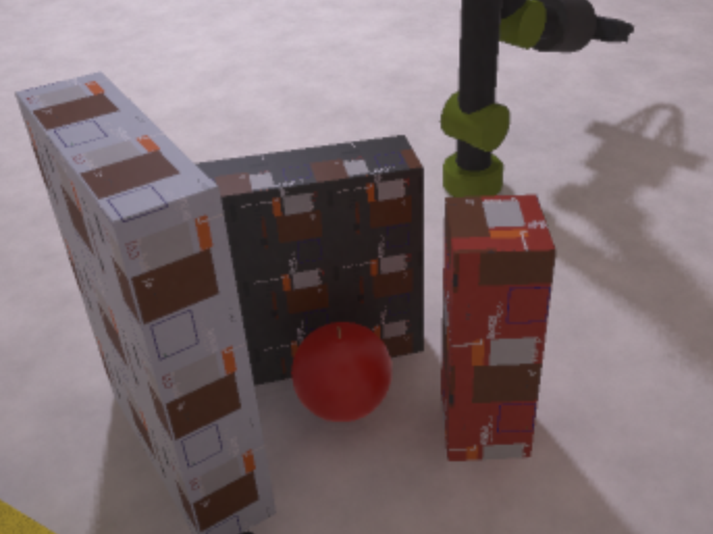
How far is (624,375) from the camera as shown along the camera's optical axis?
684mm

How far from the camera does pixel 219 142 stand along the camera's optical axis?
3.491ft

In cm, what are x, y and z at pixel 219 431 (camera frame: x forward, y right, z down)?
(51.6, -8.7, 10.5)

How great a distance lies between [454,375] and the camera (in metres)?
0.563

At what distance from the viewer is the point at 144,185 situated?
1.395 ft

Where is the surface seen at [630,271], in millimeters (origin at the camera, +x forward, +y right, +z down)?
(800, 288, 4)

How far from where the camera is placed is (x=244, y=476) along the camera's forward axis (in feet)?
1.814

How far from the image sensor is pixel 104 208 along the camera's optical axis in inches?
16.10

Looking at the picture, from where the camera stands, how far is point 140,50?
4.375 feet

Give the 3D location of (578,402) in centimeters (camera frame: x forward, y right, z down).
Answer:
(66.3, 19.1, 11.6)

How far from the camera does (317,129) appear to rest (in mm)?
1082

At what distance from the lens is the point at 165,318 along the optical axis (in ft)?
1.466
